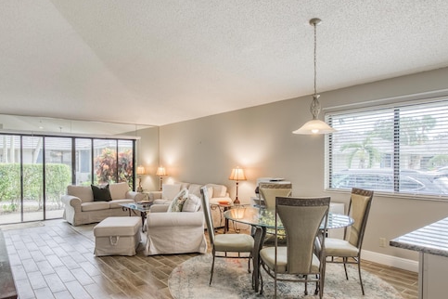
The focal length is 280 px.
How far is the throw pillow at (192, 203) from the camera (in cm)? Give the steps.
Endpoints: (183, 204), (201, 204)
Actual size ≈ 28.3 cm
Size in pixels = 201 - 183 = 18 px
Distance = focal length × actual size / size in pixels = 280 × 28.3 / 18 = 440.2 cm
